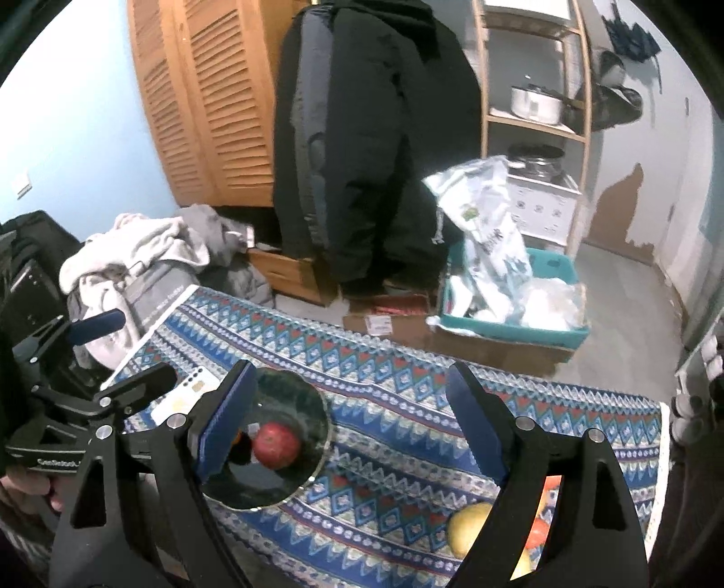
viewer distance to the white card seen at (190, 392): 45 centimetres
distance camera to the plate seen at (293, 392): 41 centimetres
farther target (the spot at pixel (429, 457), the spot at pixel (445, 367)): the spot at pixel (445, 367)
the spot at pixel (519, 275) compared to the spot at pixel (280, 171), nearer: the spot at pixel (519, 275)
